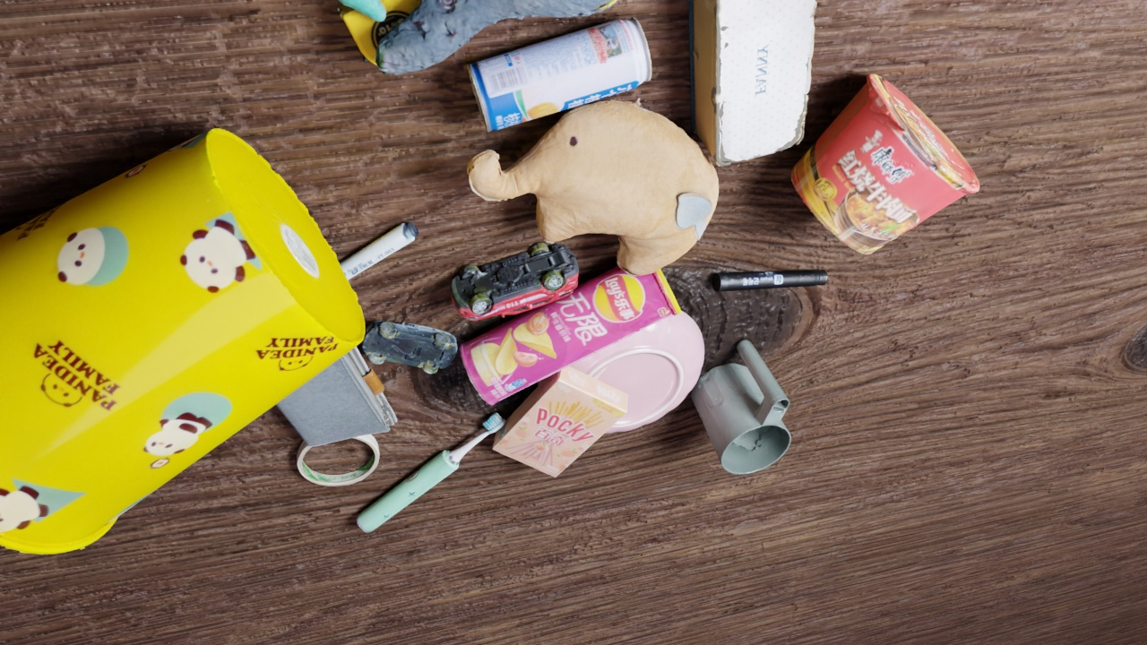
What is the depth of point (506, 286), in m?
0.744
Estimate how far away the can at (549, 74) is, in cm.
63.4
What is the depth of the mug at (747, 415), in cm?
94.0
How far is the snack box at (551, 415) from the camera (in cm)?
89.0
